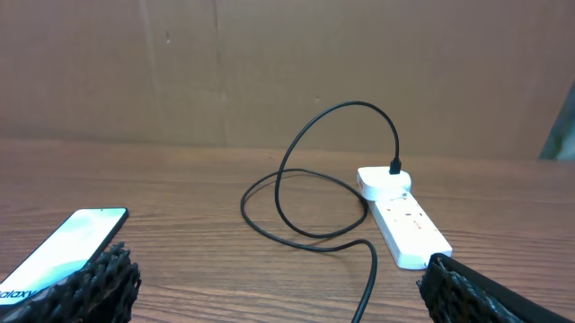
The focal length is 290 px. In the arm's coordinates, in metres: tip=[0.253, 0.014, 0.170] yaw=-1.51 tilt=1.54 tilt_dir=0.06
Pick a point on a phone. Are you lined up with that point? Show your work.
Phone: pixel (73, 247)
Where the gripper would land, going straight down: below the picture
Gap right in the picture: about -0.253 m
Gap up in the picture: about 0.191 m
Picture right, in the arm's axes = (cos(yaw), sin(yaw)) = (cos(-1.51), sin(-1.51)) = (0.061, -0.998)
Picture up, in the arm's axes = (-sin(yaw), cos(yaw)) = (0.998, 0.061)
Move = gap right * picture right + gap up * picture up = -0.253 * (0.061, -0.998) + 0.191 * (0.998, 0.061) = (0.175, 0.264) m
Goal = tip + move = (0.253, 0.014) + (0.175, 0.264) = (0.428, 0.278) m
Distance to move = sqrt(0.175^2 + 0.264^2) = 0.317 m
Lined up (within 0.02 m)? 0.317 >= 0.02, so no
